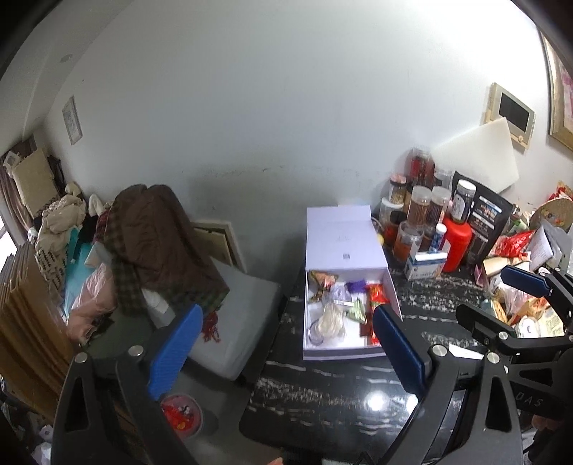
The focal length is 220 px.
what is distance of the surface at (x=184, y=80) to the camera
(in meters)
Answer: 0.625
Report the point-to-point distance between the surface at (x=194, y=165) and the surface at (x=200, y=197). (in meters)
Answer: 0.172
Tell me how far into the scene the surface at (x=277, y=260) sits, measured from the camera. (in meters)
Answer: 1.119
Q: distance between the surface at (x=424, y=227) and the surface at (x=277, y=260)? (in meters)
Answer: 0.738
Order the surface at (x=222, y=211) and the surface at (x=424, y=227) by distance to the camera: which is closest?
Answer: surface at (x=424, y=227)
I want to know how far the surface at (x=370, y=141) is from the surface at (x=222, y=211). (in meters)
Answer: 0.721
